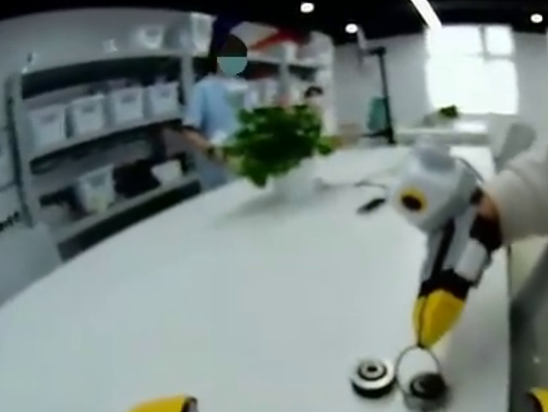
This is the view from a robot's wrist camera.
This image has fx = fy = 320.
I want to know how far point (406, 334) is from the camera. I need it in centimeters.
32.4 cm
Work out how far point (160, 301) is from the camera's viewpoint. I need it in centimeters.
53.3 cm
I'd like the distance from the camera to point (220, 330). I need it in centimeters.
41.6 cm
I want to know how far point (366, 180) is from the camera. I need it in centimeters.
110.1 cm
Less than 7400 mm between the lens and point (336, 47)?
Yes
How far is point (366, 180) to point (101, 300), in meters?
0.911 m
